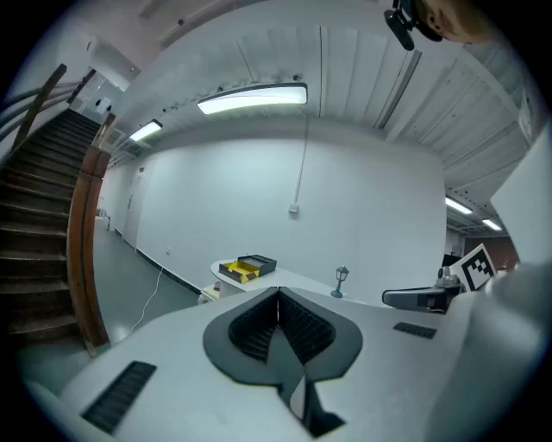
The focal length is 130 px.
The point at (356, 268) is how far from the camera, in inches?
approx. 44.2 in

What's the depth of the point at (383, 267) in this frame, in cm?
approx. 105.6 cm

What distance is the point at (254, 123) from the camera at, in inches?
approx. 62.6 in

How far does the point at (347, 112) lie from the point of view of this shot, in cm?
approx. 118.9 cm

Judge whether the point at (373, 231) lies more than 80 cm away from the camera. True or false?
true

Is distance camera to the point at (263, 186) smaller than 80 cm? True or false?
false

